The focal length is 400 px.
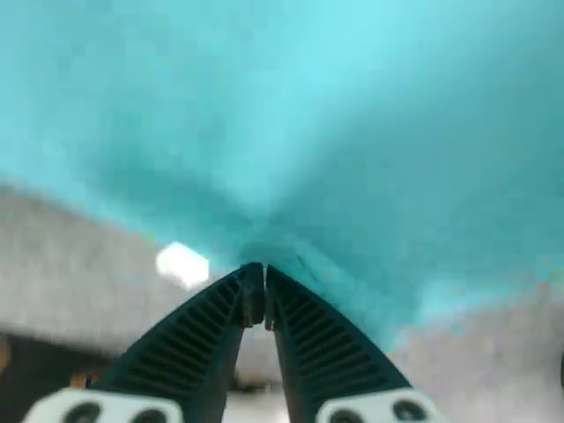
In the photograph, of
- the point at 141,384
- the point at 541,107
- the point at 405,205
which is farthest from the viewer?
the point at 405,205

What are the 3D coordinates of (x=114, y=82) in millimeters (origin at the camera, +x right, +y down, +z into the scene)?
(-50, -37, 113)

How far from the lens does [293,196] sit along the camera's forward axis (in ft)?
0.451

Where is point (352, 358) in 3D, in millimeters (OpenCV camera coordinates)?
(14, 33, 91)

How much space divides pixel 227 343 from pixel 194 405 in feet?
0.077

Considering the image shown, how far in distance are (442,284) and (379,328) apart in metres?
0.043

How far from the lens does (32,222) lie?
0.160 meters

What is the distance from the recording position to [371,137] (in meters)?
0.118

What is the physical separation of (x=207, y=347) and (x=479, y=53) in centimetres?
9.7

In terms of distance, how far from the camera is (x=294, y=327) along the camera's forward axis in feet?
0.336

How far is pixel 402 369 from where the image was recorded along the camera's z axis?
0.223 metres

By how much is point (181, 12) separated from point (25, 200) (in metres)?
0.101

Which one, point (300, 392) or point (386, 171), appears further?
point (386, 171)

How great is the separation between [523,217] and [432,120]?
53 mm

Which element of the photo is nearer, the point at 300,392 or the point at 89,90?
the point at 300,392

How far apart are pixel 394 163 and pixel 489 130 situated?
28mm

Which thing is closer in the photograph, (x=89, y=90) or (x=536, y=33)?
(x=536, y=33)

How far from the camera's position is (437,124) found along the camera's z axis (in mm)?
113

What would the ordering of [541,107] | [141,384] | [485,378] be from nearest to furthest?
[141,384] → [541,107] → [485,378]

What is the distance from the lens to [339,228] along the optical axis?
0.484 ft

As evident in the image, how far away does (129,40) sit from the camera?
104 mm

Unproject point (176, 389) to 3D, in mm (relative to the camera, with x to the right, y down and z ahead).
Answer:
(-23, 36, 81)

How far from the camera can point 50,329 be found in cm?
22.4
